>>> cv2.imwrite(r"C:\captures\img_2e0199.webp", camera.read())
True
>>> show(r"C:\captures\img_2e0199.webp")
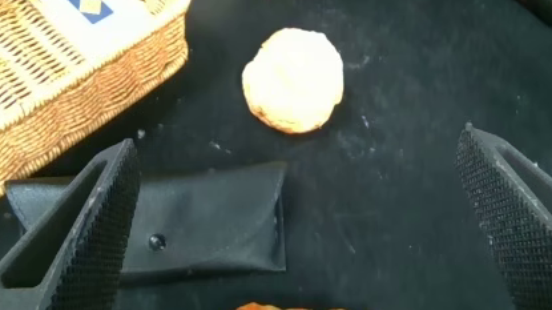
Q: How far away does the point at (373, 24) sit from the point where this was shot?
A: approx. 40.5 cm
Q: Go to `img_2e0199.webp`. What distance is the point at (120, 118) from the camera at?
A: approx. 31.6 cm
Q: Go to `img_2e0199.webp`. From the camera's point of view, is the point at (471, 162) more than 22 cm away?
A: no
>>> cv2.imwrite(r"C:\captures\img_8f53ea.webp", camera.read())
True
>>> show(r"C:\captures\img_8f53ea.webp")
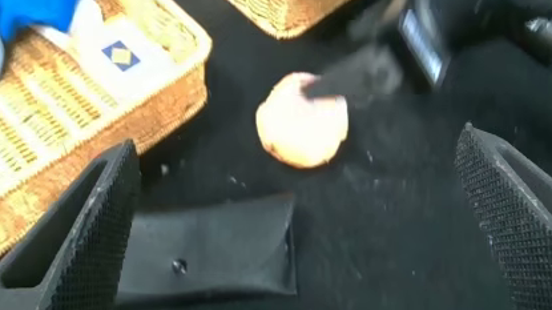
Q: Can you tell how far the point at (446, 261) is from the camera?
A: approx. 34.5 cm
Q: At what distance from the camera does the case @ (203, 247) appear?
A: approx. 28.7 cm
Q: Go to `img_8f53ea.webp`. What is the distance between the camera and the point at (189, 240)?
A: approx. 28.7 cm
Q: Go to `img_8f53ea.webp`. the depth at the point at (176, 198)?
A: approx. 33.7 cm
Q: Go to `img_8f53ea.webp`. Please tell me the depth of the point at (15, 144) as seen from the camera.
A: approx. 32.9 cm
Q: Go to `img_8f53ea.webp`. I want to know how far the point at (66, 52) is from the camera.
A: approx. 36.0 cm
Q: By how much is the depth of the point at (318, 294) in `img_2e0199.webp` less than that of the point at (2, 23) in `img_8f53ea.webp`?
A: 4.5 cm
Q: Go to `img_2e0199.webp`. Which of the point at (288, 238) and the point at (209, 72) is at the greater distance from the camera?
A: the point at (209, 72)
